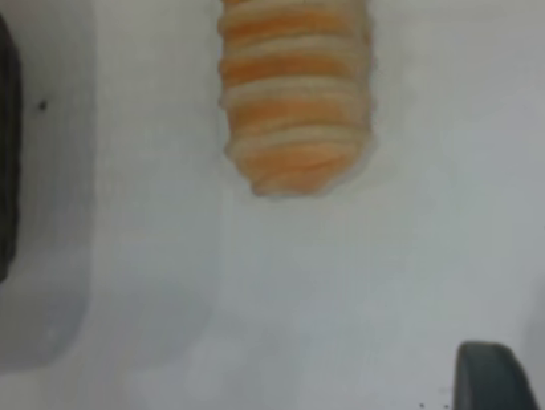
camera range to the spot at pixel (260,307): 13.7in
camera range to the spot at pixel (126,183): 14.7in
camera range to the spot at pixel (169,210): 14.4in
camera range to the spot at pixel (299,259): 13.7in
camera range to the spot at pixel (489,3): 13.5in
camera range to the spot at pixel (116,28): 15.3in
